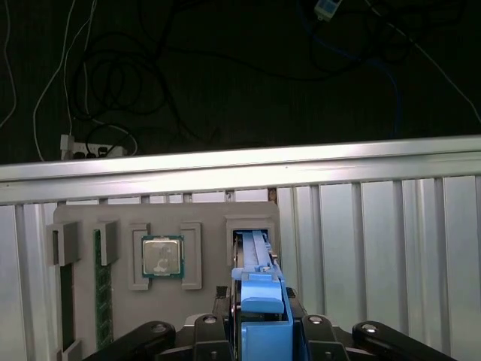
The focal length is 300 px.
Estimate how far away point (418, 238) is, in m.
0.286
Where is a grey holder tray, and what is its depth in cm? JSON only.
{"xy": [202, 215], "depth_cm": 27.6}
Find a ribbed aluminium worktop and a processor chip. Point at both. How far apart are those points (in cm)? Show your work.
Ribbed aluminium worktop: pixel (376, 226), depth ≈ 28.5 cm
Processor chip: pixel (161, 257), depth ≈ 26.3 cm
Difference in the image plane ≈ 20.2 cm
Depth difference = 28.5 − 26.3 = 2.2 cm
Distance = √(difference in the image plane² + depth difference²) = √(20.2² + 2.2²) = 20.3 cm
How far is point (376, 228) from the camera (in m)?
0.285
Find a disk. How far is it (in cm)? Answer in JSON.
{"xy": [254, 260], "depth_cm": 17.4}
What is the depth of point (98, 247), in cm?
25.4
